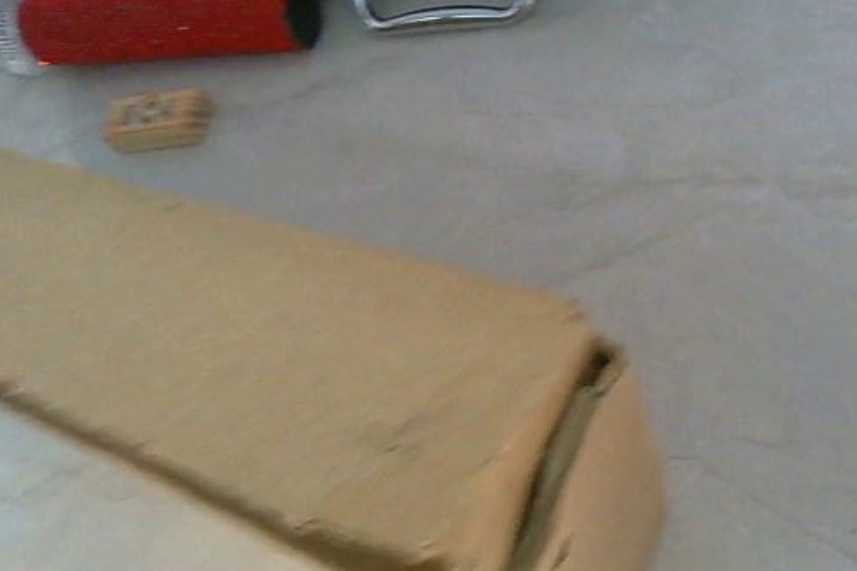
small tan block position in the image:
(156, 116)
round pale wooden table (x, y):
not in the image
